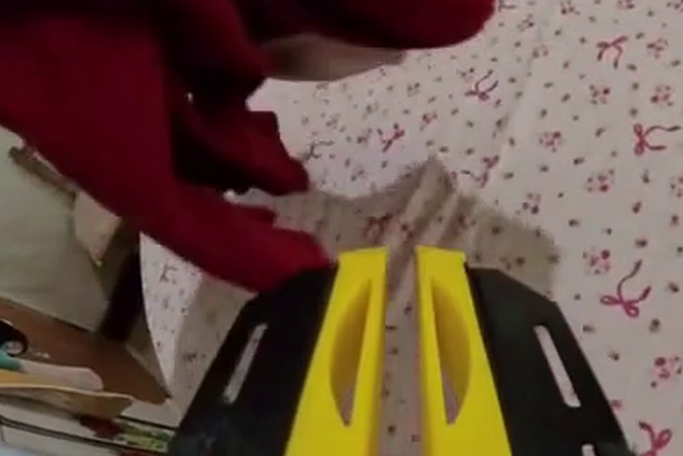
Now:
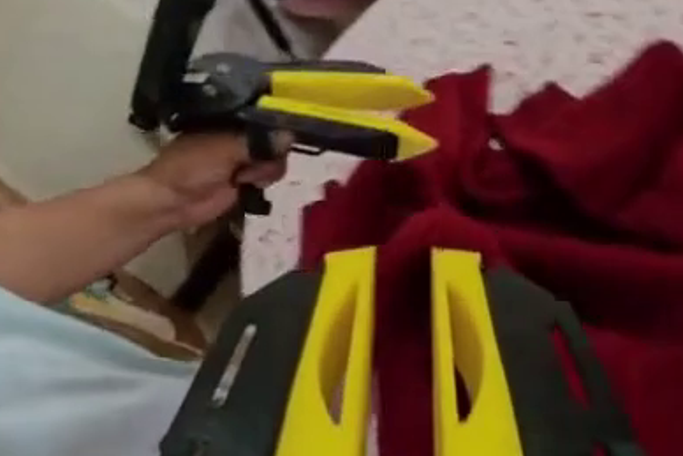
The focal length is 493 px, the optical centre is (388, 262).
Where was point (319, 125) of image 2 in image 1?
moved
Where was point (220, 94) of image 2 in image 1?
moved
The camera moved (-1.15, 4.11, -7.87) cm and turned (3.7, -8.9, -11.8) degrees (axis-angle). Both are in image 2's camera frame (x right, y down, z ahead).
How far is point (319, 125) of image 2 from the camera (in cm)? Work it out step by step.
Same point in image 1: it moved, so can't triangulate
Depth ~ 31.6 cm
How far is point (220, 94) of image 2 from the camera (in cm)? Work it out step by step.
Same point in image 1: it moved, so can't triangulate
Depth ~ 32.2 cm
